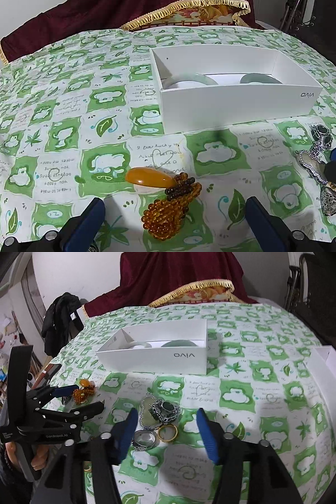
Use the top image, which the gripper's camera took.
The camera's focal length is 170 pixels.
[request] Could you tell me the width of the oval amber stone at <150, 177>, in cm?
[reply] 1.3 centimetres
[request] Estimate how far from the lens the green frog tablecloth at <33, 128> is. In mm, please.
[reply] 157 millimetres
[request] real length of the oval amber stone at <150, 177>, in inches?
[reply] 1.3 inches
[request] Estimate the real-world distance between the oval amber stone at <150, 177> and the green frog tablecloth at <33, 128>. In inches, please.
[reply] 6.7 inches
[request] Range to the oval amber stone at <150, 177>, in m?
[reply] 0.111 metres
